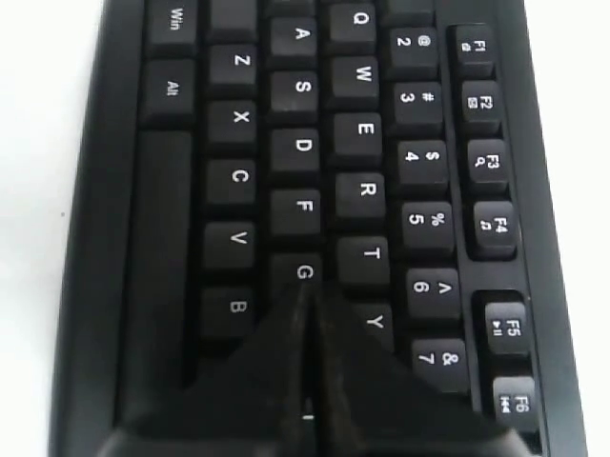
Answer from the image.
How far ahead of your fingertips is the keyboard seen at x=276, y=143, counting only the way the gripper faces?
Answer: Roughly 0.038 m
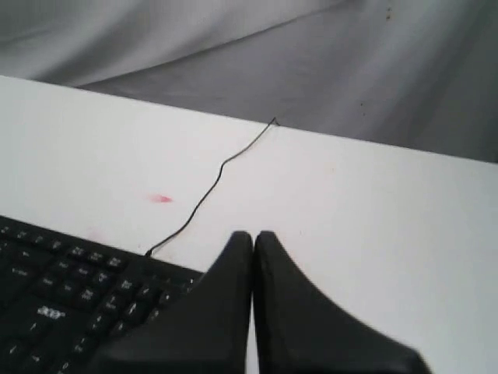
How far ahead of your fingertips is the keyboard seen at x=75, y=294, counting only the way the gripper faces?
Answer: Roughly 0.154 m
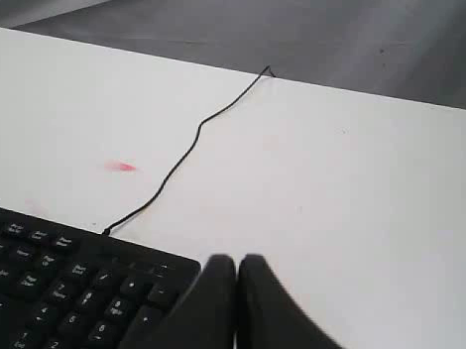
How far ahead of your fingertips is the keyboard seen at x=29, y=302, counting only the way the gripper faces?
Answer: Roughly 0.148 m
